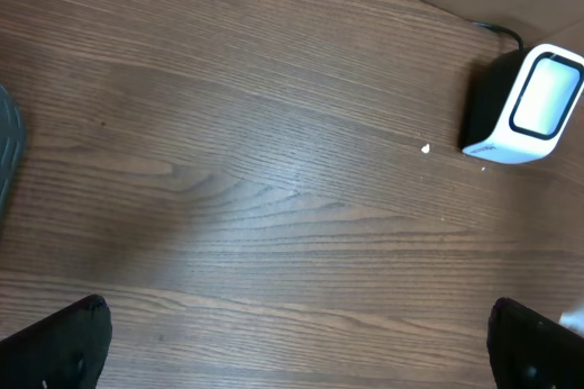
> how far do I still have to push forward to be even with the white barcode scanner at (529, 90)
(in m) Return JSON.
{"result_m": 0.319}
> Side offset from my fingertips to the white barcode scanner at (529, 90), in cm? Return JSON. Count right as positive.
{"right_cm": 24.8}
